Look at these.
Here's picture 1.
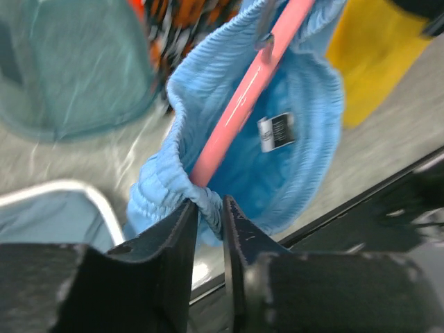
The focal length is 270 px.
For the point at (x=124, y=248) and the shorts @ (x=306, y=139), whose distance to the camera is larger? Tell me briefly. That would be the shorts @ (x=306, y=139).
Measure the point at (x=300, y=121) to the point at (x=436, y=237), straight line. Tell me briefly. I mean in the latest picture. That's roughly 48.7 cm.
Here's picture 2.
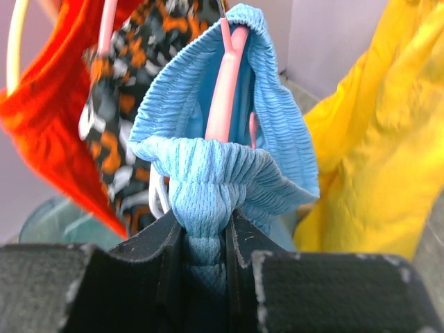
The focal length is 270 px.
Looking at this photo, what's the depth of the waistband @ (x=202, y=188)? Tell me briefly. I'd say 10.1 cm.
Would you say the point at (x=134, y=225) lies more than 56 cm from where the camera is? no
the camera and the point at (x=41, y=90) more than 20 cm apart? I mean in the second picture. yes
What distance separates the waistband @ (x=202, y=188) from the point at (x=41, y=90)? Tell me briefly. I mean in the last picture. Approximately 25.4 cm.
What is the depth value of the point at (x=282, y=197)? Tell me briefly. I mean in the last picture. 15.3 cm.
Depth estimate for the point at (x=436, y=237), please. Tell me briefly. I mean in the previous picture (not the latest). About 52.6 cm.
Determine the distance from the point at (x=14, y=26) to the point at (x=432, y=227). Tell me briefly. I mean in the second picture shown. Roughly 74.7 cm in a straight line.
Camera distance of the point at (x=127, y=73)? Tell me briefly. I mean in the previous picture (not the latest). Close to 51.1 cm.
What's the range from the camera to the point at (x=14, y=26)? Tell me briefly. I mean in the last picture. Its depth is about 25.7 cm.
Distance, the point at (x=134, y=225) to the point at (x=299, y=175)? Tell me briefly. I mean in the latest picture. Somewhere around 25.1 cm.
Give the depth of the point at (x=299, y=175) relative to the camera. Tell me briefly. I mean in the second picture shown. About 18.8 cm from the camera.
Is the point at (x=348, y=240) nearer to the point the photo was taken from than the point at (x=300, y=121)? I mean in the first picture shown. no
